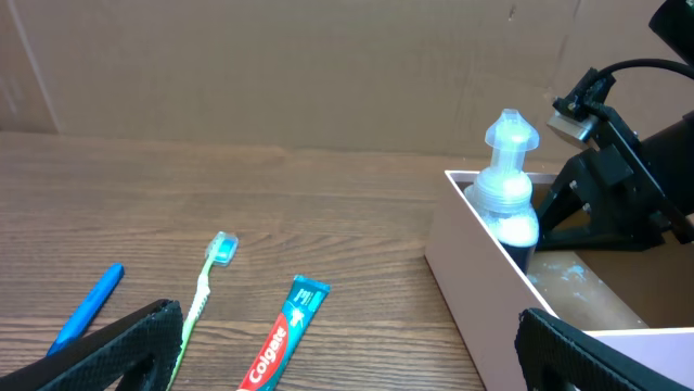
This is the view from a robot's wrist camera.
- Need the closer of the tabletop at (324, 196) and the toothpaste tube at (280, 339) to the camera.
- The toothpaste tube is nearer the lens.
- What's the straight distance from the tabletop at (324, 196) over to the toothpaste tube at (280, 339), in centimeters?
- Close to 24.4 centimeters.
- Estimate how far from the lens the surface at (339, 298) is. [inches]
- 12.7 inches, roughly.
